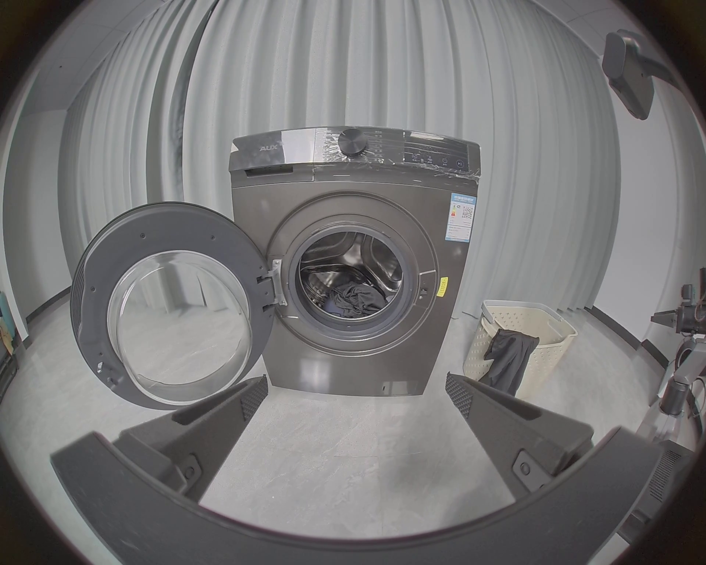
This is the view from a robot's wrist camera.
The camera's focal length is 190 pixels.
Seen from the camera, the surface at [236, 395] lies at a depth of 0.07 m.
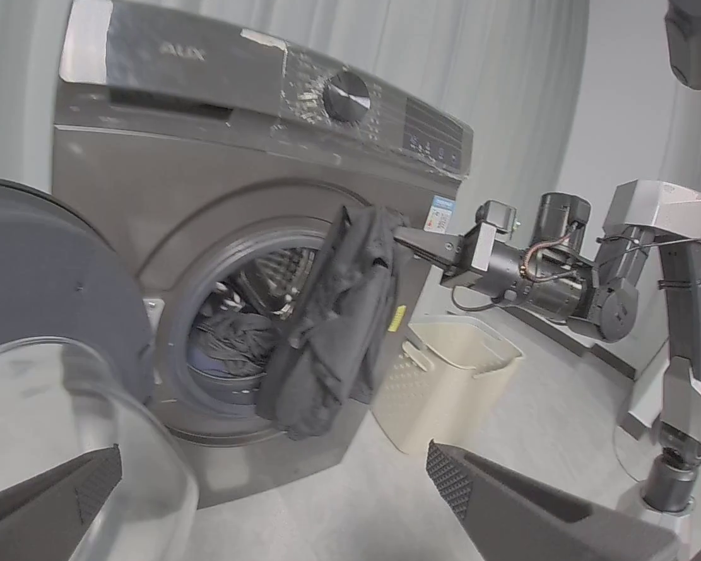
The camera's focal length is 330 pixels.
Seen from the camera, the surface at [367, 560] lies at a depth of 0.60 m.
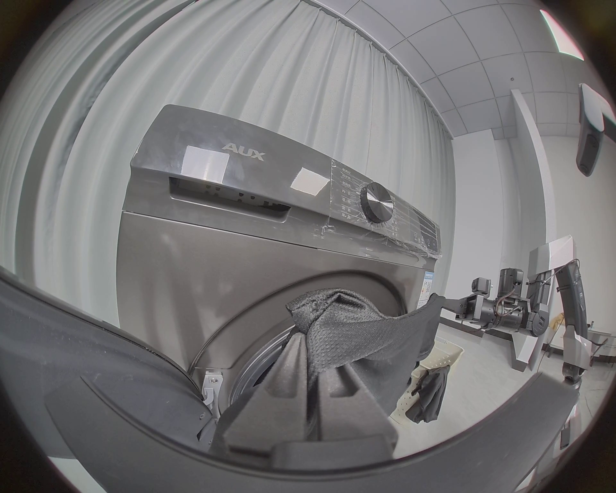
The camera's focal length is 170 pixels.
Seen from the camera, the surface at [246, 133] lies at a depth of 0.15 m.
